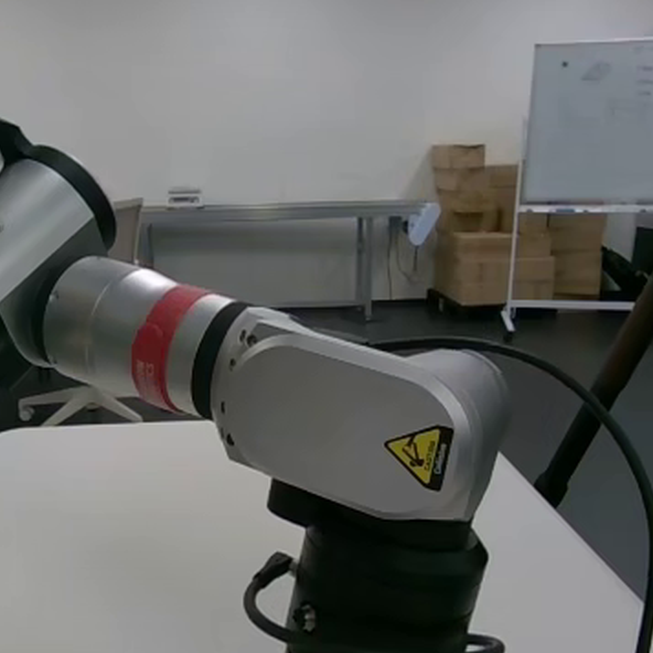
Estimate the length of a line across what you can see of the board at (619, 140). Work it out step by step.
True size ≈ 95.0 cm
Edge pixels: (619, 41), (619, 203)
Size in the image = 203 - 41 = 162 px
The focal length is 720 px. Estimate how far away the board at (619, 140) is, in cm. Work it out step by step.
Distance from the camera = focal length × true size / size in the image = 720 × 95.0 / 162 = 422.2 cm
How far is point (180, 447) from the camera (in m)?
1.04
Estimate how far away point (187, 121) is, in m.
5.11
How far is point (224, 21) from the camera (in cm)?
495.7
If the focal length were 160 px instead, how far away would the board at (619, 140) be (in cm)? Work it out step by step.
Distance from the camera = focal length × true size / size in the image = 160 × 95.0 / 162 = 93.8 cm
